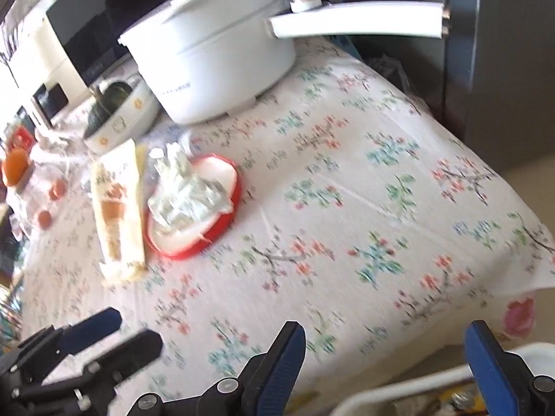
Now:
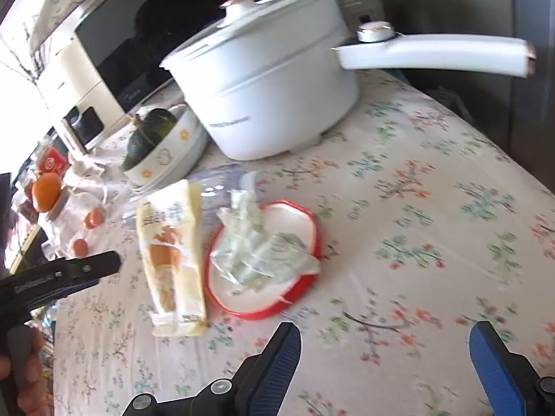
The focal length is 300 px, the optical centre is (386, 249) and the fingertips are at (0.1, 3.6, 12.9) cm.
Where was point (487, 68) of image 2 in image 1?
[407, 30]
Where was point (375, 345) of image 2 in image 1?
[275, 275]
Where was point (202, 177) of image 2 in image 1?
[150, 140]
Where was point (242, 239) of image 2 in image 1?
[170, 184]
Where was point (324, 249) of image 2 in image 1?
[243, 194]
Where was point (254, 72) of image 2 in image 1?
[196, 42]
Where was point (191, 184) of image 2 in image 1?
[137, 144]
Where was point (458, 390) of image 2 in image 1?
[344, 316]
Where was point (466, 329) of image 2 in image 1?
[356, 261]
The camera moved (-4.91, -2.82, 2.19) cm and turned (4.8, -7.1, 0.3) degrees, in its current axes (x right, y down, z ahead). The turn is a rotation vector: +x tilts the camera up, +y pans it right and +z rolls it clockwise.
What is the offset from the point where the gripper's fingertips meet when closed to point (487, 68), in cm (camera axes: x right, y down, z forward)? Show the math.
Match in image 1: (407, 30)
Lens distortion: too large to triangulate
Estimated depth ~ 24.1 cm
Right of the camera ~ 9.9 cm
Down from the camera ~ -17.6 cm
Offset = (right, down, depth) - fingertips = (9.9, -17.6, 24.1) - (0.1, 3.6, 12.9) = (9.8, -21.2, 11.2) cm
Would closing now pinch that exact spot? no
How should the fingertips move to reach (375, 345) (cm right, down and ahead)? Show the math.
Match in image 1: (275, 275)
Lens distortion: too large to triangulate
Estimated depth ~ 20.0 cm
Right of the camera ~ -0.7 cm
Down from the camera ~ 6.7 cm
Offset = (right, down, depth) - fingertips = (-0.7, 6.7, 20.0) - (0.1, 3.6, 12.9) = (-0.8, 3.1, 7.1) cm
Would closing now pinch that exact spot? no
